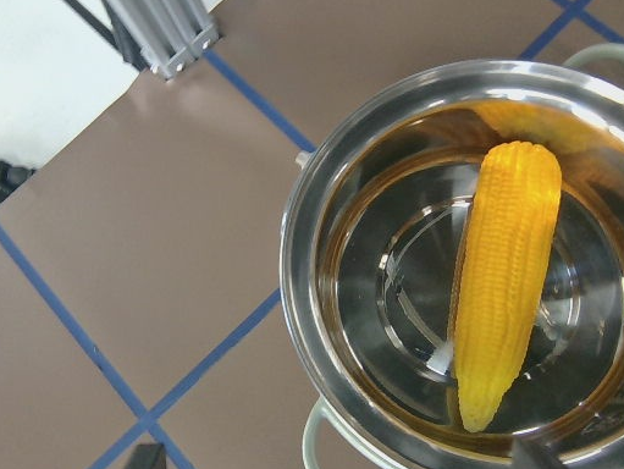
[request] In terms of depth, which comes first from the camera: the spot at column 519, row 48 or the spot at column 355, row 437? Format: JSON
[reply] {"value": "spot at column 355, row 437"}
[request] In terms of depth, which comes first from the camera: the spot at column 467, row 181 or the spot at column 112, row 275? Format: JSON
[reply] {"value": "spot at column 467, row 181"}
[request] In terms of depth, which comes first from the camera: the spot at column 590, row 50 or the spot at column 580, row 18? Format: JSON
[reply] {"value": "spot at column 590, row 50"}
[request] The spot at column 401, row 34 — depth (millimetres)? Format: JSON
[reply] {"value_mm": 488}
